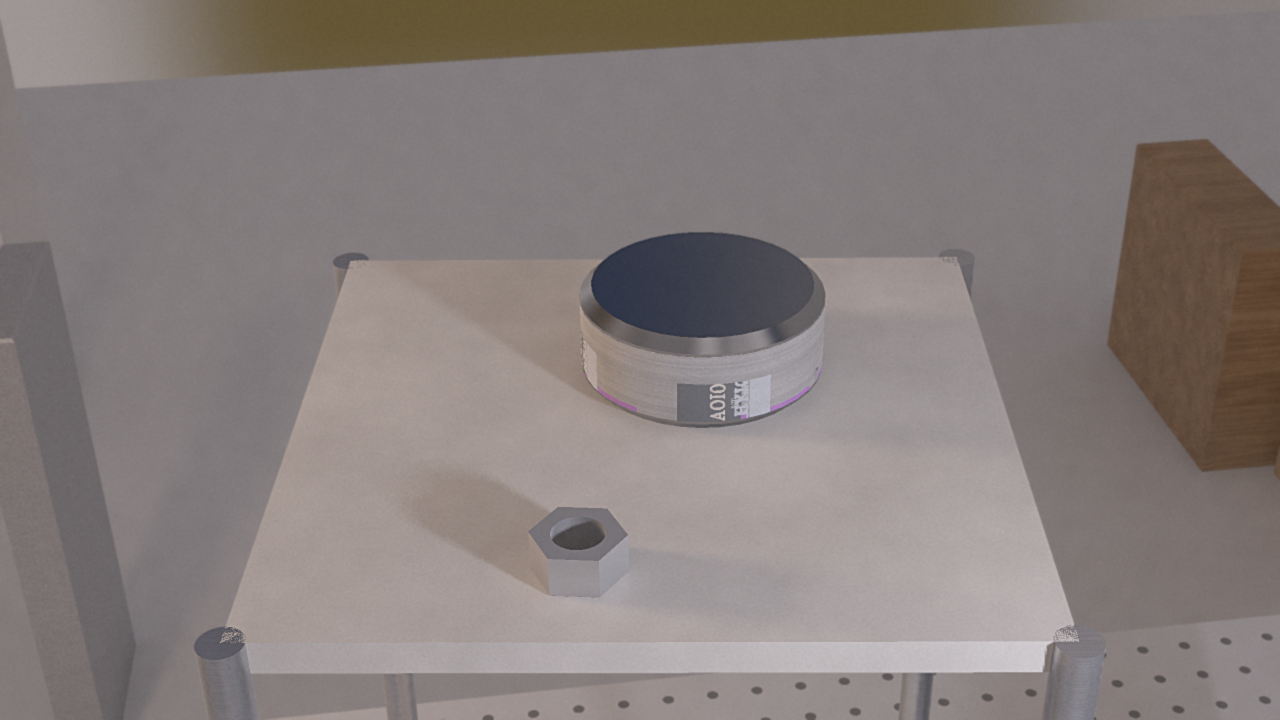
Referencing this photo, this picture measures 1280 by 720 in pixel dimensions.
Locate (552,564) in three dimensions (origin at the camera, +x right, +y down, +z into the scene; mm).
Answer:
(-25, 59, 488)

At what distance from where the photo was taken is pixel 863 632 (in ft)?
1.571

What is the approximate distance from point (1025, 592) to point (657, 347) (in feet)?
0.465

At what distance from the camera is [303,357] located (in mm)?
3624

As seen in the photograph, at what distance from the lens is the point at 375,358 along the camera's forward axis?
0.612m

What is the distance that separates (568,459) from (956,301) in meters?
0.177

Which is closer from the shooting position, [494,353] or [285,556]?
[285,556]

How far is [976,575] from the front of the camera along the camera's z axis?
0.500 meters

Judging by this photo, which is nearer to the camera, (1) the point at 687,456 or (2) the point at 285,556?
(2) the point at 285,556

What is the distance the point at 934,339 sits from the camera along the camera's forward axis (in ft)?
2.030

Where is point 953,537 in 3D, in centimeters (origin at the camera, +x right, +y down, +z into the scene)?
(9.5, 5.4, 51.6)

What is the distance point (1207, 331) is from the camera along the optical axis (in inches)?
123.40

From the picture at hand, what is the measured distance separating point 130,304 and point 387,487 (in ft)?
11.371

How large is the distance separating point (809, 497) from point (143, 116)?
4.542 m

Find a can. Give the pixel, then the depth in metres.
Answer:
(702, 329), 0.557 metres

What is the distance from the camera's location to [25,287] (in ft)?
7.583

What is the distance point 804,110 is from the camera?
4.751m

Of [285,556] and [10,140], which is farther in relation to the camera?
[10,140]
